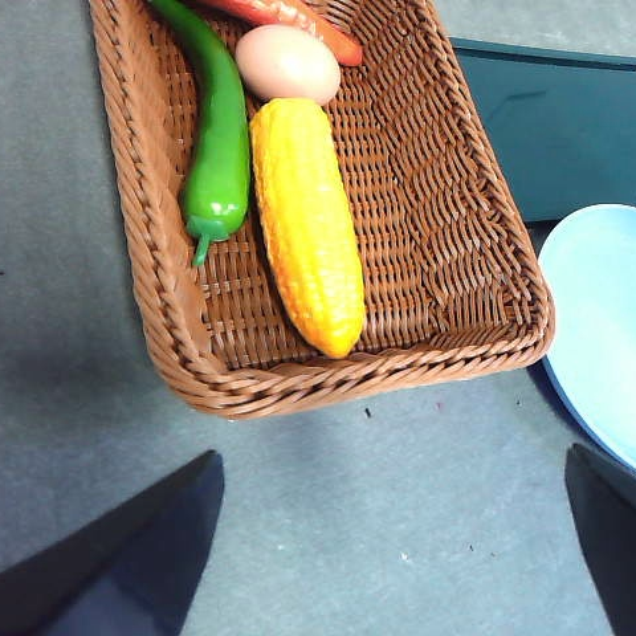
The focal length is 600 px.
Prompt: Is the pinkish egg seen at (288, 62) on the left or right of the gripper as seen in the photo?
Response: left

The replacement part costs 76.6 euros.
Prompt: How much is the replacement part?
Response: The replacement part costs 76.6 euros.

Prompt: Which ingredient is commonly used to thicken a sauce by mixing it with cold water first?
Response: Cornstarch

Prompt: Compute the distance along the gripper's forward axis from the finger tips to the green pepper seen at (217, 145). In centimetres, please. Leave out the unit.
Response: 20.1

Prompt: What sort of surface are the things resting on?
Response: A plain grey surface

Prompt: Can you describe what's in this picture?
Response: A brown woven basket holding a green pepper, a yellow corn cob, an egg and a reddish item sits on a grey surface beside a light blue dish, with dark gripper jaws at the bottom.

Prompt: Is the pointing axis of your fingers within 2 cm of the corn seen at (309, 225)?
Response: no

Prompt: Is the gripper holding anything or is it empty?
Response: It's empty, with its jaws apart

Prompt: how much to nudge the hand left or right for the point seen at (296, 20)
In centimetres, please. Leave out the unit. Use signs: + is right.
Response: -5.9

